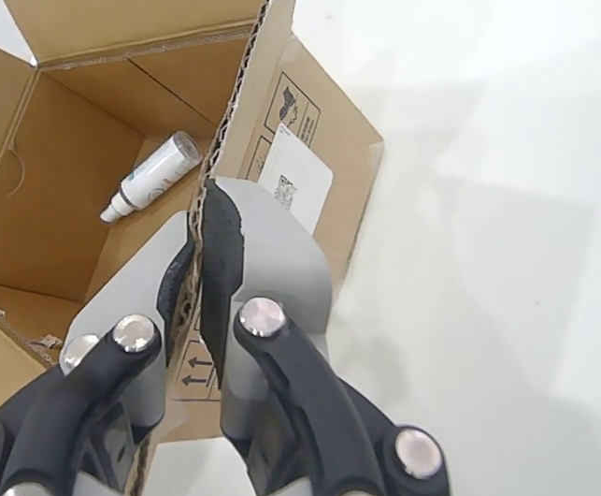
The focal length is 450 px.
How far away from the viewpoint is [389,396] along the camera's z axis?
1.037 feet

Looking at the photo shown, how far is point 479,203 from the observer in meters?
0.326

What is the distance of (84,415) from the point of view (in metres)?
0.068

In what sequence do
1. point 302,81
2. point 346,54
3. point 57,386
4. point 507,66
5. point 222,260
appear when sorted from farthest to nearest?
point 346,54 > point 507,66 > point 302,81 > point 222,260 > point 57,386

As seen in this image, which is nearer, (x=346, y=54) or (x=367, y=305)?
(x=367, y=305)

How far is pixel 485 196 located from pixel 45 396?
31.0 cm

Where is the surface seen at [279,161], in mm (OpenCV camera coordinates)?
(-12, -42, 223)

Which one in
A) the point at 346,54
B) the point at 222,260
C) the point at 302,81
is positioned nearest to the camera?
the point at 222,260

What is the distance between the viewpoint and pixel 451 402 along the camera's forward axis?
0.989 ft

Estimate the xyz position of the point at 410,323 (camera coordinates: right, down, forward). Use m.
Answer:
(0.070, 0.051, 0.323)

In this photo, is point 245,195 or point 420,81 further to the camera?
point 420,81

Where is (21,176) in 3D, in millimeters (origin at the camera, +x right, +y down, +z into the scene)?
(-279, -69, 398)

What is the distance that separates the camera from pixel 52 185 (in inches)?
16.73

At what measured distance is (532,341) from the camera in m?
0.294

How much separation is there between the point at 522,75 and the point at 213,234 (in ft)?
1.008

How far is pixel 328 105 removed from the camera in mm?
253

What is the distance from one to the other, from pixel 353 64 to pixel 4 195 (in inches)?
13.94

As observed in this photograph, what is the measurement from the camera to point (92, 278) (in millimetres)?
486

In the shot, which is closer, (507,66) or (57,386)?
(57,386)

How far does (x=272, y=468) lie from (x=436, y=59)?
1.164 feet

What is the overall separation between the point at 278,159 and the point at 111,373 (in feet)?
0.532

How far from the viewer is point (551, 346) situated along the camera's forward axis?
289mm

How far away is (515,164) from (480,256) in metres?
0.066
